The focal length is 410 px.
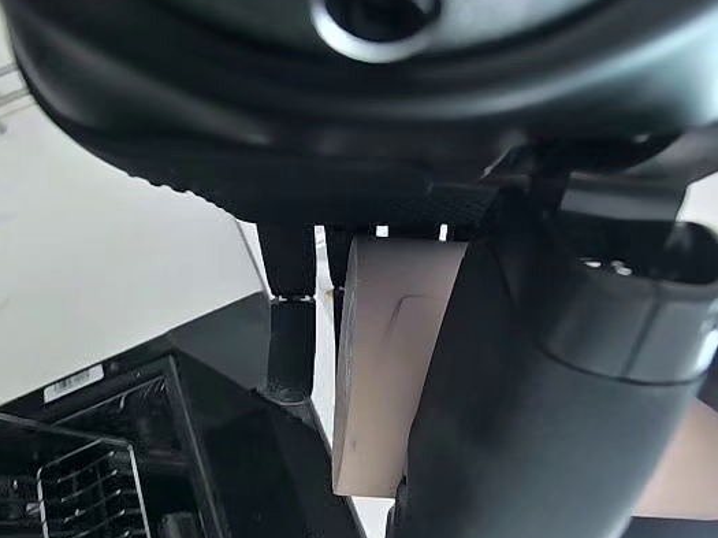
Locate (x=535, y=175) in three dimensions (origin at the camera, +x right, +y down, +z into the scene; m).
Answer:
(0.024, -0.012, 0.055)

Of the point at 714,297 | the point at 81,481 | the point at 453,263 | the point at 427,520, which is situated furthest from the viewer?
the point at 81,481

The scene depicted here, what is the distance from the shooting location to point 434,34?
1.79 inches

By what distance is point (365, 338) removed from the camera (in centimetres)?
9.1

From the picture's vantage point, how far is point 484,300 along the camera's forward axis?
0.06 meters

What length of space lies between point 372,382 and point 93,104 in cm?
6.7

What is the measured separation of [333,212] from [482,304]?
37 mm

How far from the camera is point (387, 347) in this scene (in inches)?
3.56

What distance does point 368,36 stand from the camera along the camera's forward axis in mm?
47

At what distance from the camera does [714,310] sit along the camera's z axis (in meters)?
0.04

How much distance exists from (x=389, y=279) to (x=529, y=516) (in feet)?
0.18

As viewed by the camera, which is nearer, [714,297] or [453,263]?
[714,297]

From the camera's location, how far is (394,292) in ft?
0.31

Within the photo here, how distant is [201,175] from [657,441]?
0.07 meters

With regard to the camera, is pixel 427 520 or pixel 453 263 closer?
pixel 427 520

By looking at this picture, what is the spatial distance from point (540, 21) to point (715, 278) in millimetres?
36

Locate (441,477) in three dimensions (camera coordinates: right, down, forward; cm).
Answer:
(1.4, 3.7, 6.9)

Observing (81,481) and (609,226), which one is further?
(81,481)

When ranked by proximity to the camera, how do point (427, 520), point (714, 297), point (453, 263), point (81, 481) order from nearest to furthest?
point (714, 297)
point (427, 520)
point (453, 263)
point (81, 481)

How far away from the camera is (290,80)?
4.9cm

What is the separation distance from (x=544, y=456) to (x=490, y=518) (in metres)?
0.02

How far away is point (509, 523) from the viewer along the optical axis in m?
0.06

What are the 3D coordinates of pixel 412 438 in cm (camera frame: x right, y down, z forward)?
(1.1, 3.5, 8.1)
